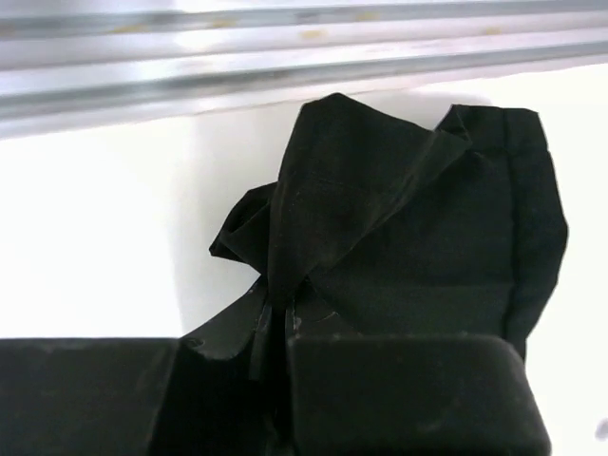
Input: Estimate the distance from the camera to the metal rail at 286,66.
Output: 0.183 metres.
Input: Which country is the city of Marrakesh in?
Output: Marrakesh is in Morocco.
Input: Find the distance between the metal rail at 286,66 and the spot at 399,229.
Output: 0.105 metres.
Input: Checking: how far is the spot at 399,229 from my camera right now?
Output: 0.211 metres.
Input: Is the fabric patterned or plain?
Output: The fabric looks plain, with some folds and creases.
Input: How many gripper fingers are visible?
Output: Two gripper fingers are visible.
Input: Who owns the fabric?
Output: The photo doesn't show who owns it.
